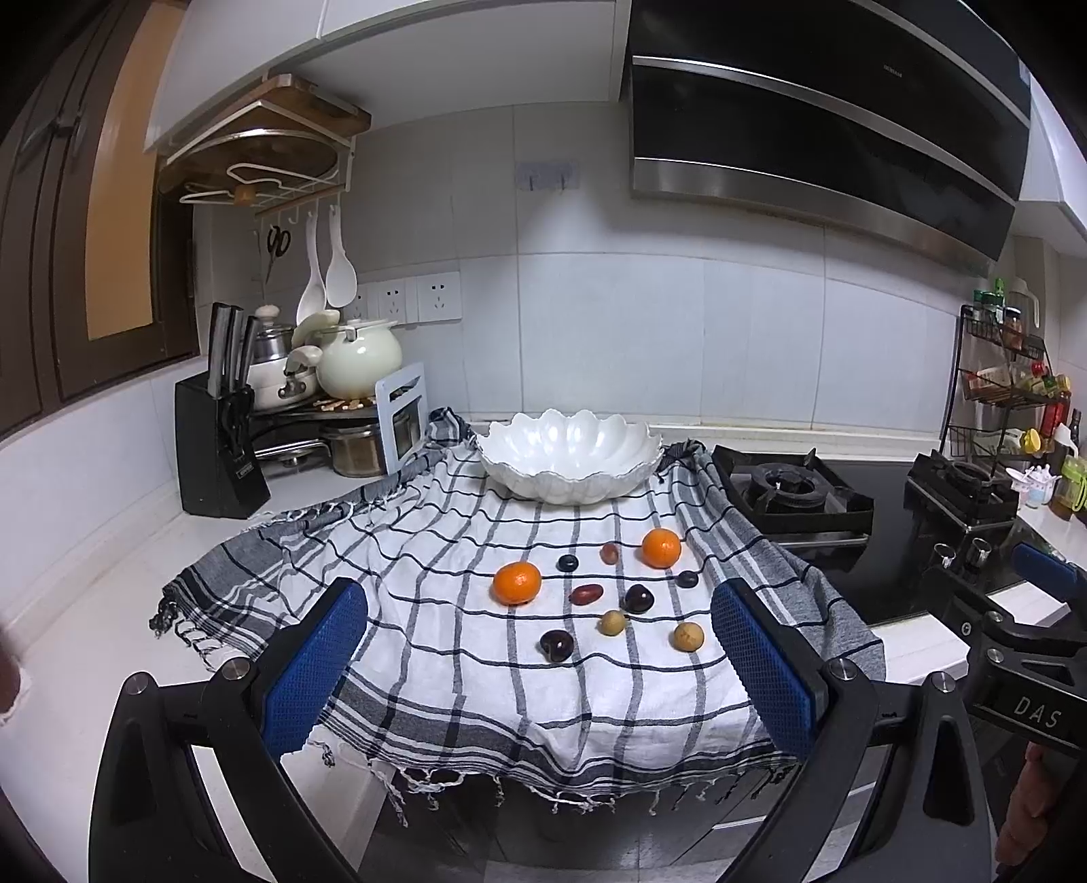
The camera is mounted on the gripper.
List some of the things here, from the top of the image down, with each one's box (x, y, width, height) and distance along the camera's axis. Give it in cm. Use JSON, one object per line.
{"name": "cream enamel pot", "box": [287, 320, 116, 81], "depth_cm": 61.3}
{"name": "black knife block", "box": [175, 372, 95, 147], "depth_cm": 50.2}
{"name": "stainless steel saucepan", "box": [256, 408, 164, 70], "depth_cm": 65.5}
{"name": "white scalloped bowl", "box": [478, 409, 184, 96], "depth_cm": 70.7}
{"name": "black white checkered cloth", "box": [164, 412, 721, 385], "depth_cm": 31.6}
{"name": "black gas stove", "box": [713, 447, 335, 178], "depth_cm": 42.8}
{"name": "orange tangerine", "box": [641, 528, 40, 41], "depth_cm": 42.5}
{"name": "orange tangerine", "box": [493, 562, 48, 44], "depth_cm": 37.8}
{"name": "dark blueberry", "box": [570, 583, 34, 23], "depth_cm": 38.5}
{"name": "dark blueberry", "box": [624, 584, 31, 30], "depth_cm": 36.6}
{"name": "yellow-green round fruit", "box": [598, 610, 30, 26], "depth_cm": 34.1}
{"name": "yellow-green round fruit", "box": [672, 622, 33, 30], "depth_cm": 31.3}
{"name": "dark blueberry", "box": [539, 630, 34, 33], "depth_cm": 31.7}

